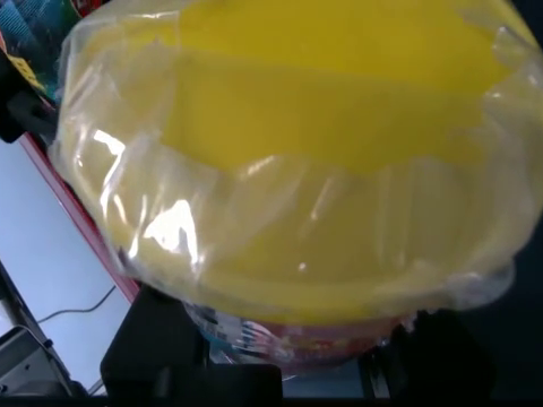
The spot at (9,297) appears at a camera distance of 0.459 m.
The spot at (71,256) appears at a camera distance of 1.374 m.
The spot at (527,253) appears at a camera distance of 0.268 m.
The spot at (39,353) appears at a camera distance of 0.442 m.
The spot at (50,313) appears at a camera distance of 1.285 m.
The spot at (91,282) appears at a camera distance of 1.314 m.
